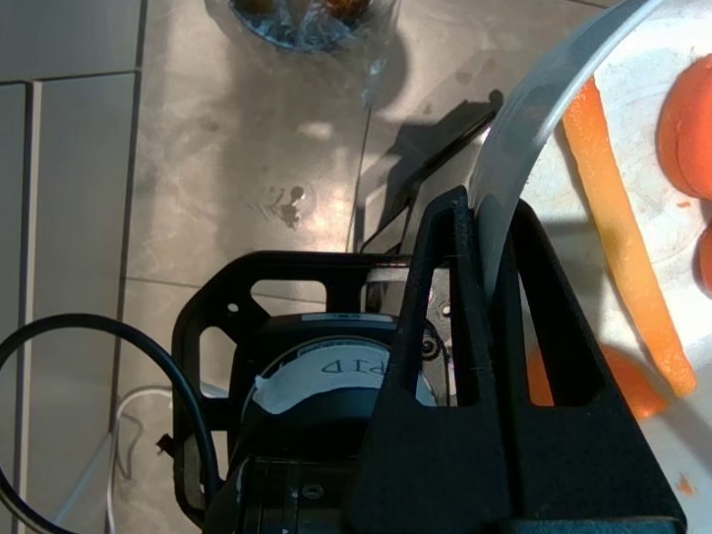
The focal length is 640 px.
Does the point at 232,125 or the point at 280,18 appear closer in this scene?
the point at 280,18

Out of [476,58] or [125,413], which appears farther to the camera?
[125,413]

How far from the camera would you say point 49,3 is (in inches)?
24.38

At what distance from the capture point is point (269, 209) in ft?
3.540

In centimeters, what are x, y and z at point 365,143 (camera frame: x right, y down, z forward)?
(1.1, -20.4, 104.7)

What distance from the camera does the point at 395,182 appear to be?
1071 millimetres

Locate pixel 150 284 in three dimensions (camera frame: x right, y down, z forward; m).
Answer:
(-0.351, 0.029, 1.123)

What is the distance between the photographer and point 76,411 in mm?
928

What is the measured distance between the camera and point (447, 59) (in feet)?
3.300

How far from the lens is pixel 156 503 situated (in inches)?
49.67

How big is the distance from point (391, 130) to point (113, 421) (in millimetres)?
704

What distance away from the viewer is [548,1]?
3.207ft

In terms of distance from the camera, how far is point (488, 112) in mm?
1037

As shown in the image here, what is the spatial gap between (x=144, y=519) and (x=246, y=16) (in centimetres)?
98.1

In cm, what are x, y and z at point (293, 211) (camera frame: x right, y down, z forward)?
(-10.8, -9.3, 108.2)

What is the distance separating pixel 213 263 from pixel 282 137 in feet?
0.814

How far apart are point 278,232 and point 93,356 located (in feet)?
1.101

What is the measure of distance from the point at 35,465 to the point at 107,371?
0.855 feet

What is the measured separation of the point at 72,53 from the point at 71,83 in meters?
0.032

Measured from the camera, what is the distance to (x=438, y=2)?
38.35 inches

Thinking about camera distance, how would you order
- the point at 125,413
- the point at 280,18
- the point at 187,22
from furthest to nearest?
the point at 125,413
the point at 187,22
the point at 280,18

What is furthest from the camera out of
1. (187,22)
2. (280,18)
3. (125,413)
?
(125,413)

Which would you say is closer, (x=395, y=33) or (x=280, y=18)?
(x=280, y=18)
